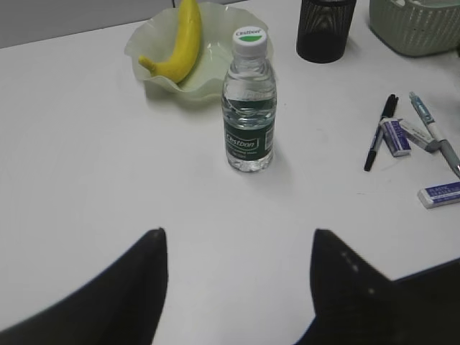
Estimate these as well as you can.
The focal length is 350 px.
Input: For my lab report, what is the width of the bottle at column 249, row 86? I need it in cm.
Output: 5.6cm
Input: How far is the black pen at column 390, row 107 from me, looking through this camera? I need it in cm.
Output: 47.6cm
Input: What's the distance from my viewpoint to the banana at column 176, row 68? I need it in cm.
Output: 51.0cm
Input: I want to know how far the bottle at column 249, row 86 is from the camera. I need it in cm.
Output: 33.7cm
